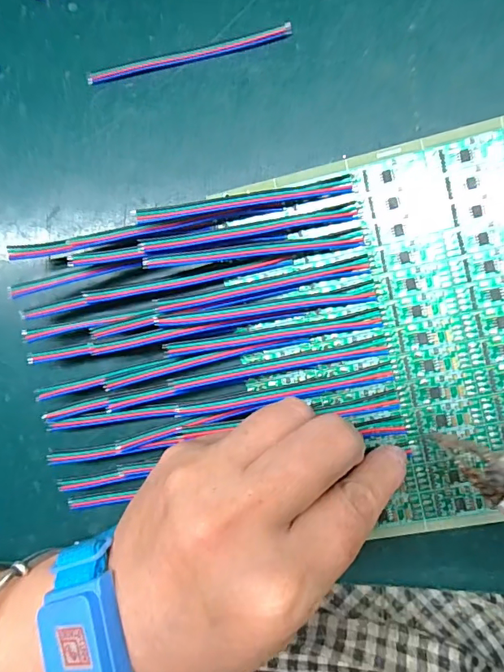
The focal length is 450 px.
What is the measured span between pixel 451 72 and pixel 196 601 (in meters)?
0.226

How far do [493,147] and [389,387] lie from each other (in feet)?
0.362

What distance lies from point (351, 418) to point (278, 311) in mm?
57

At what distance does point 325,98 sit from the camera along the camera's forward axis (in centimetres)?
20.4

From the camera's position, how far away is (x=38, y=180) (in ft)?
0.745

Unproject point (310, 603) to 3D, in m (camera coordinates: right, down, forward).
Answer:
(0.017, 0.078, 0.130)

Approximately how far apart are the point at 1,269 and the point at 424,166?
208mm

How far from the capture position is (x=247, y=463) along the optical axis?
0.145m

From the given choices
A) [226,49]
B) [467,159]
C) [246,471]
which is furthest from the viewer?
[226,49]

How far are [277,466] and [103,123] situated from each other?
18.4 cm

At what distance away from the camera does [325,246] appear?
20.1 cm

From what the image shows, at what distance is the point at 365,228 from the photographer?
19.8 centimetres

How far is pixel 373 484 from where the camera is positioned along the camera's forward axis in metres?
0.163

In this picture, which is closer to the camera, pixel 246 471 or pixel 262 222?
pixel 246 471

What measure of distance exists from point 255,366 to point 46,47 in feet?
0.632

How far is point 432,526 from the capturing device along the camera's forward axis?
194 millimetres

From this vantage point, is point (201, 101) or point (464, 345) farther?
point (201, 101)

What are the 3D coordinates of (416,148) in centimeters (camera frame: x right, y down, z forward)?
(7.1, -8.1, 19.4)

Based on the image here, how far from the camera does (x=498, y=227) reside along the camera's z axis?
0.620ft

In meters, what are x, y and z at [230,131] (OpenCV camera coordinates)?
(-0.010, -0.096, 0.211)

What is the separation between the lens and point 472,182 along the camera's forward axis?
19.0 cm

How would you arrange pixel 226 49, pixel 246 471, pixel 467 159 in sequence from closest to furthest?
pixel 246 471 < pixel 467 159 < pixel 226 49
